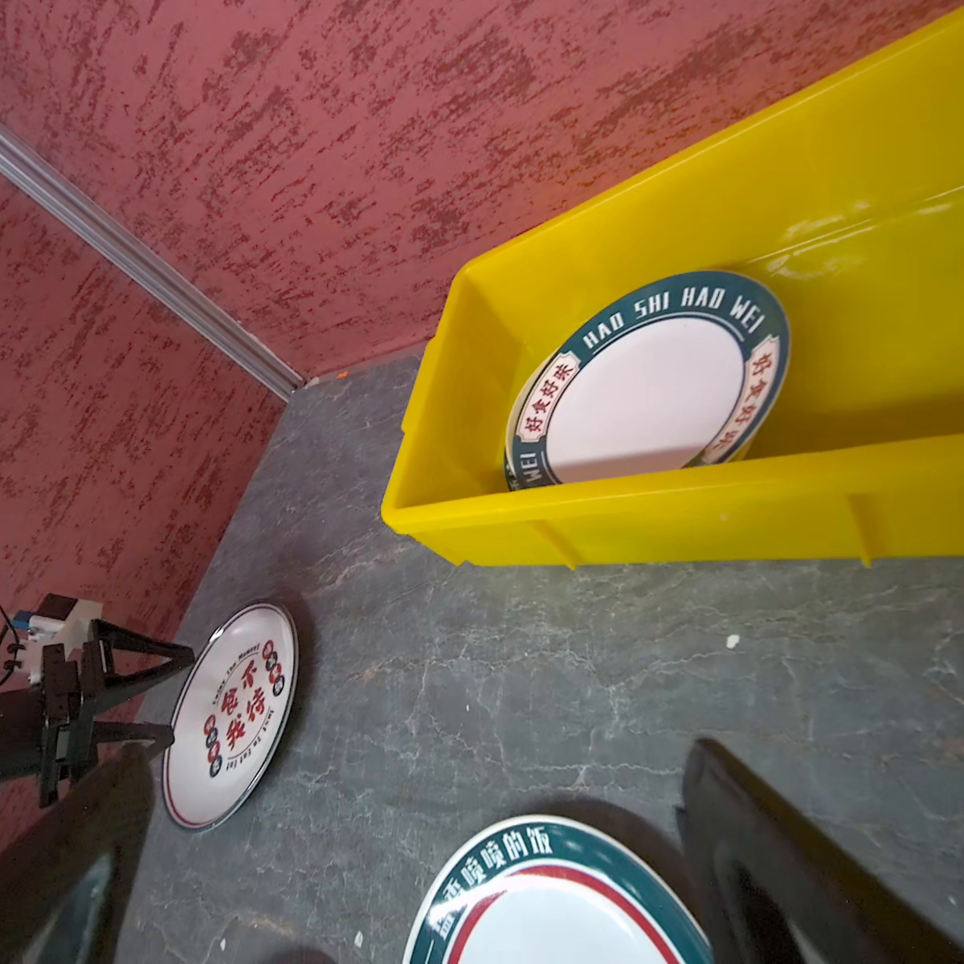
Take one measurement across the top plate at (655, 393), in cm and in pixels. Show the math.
True size ≈ 17.8 cm
Edge pixels: (522, 391), (788, 357)
Size in pixels = √((788 − 522)² + (391 − 357)²) = 268 px
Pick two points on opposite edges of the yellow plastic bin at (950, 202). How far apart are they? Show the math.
True size ≈ 24.3 cm
Edge pixels: (782, 102), (791, 557)
Size in pixels = √((791 − 782)² + (557 − 102)²) = 455 px
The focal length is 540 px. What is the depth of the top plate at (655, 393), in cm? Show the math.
Depth = focal length × true size ÷ size in pixels = 540 × 17.8 ÷ 268 = 35.9 cm
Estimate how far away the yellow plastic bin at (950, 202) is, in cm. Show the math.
Depth = focal length × true size ÷ size in pixels = 540 × 24.3 ÷ 455 = 28.8 cm
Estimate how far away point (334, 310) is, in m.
0.723
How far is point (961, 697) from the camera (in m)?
0.221
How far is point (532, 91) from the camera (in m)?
0.396
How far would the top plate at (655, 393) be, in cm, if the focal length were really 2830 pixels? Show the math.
Depth = focal length × true size ÷ size in pixels = 2830 × 17.8 ÷ 268 = 188.0 cm
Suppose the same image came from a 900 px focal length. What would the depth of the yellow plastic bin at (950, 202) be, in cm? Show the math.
Depth = focal length × true size ÷ size in pixels = 900 × 24.3 ÷ 455 = 48.1 cm
